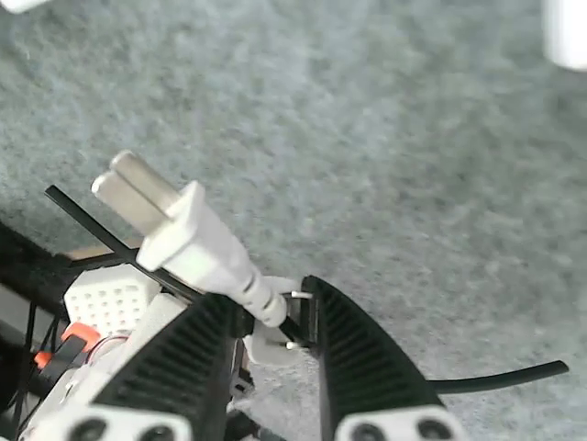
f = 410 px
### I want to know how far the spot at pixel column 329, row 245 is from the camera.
The spot at pixel column 329, row 245 appears at a camera distance of 19.7 cm.

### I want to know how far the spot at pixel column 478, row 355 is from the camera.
The spot at pixel column 478, row 355 appears at a camera distance of 21.9 cm.

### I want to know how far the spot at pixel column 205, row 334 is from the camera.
The spot at pixel column 205, row 334 appears at a camera distance of 10.1 cm.

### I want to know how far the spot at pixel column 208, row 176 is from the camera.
The spot at pixel column 208, row 176 appears at a camera distance of 18.8 cm.

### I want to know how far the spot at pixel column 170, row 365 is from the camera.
The spot at pixel column 170, row 365 appears at a camera distance of 9.0 cm.

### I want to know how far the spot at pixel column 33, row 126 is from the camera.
The spot at pixel column 33, row 126 appears at a camera distance of 19.0 cm.

